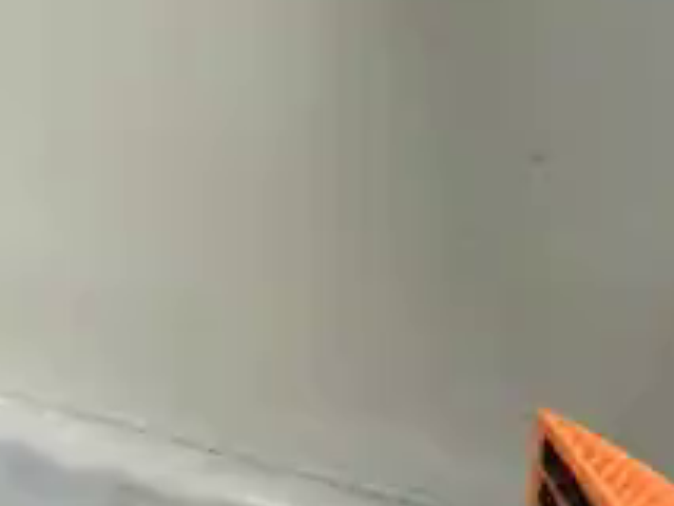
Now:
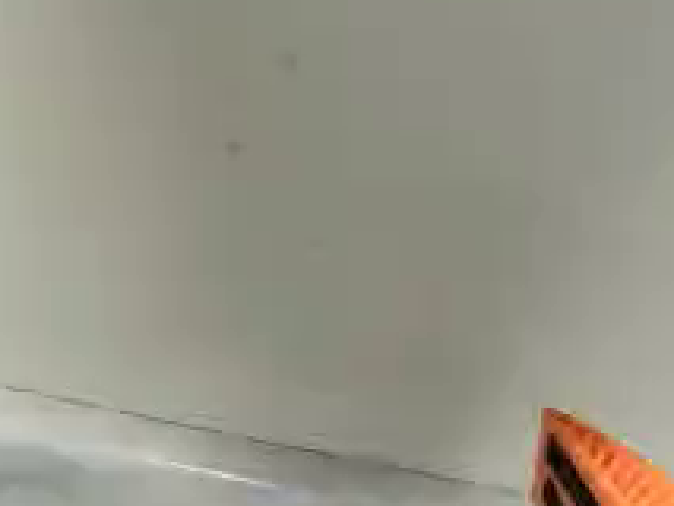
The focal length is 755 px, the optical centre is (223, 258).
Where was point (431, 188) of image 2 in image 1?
[656, 275]
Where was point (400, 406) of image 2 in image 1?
hidden
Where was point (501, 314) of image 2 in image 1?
out of view
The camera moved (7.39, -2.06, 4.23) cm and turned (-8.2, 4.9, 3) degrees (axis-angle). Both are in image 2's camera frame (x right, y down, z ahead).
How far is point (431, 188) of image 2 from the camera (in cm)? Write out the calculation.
Same point in image 1: (656, 275)
Lens distortion: small
With the camera's turn undone = (656, 275) rotated by (8.2, -4.9, -3) degrees = (575, 148)
Shift in x = 575 - 431 = 144 px
Pixels from centre = 575 - 223 = 352 px
Depth = (focal length * move right - pixels from centre * move ahead) / shift = (755 * 7.39 - 352 * 4.23) / 144 = (5579.45 - 1488.96) / 144 = 4090.49 / 144 = 28.4 cm
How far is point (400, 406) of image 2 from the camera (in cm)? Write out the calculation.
Same point in image 1: hidden, so can't triangulate
Depth by eye ~ 35.0 cm
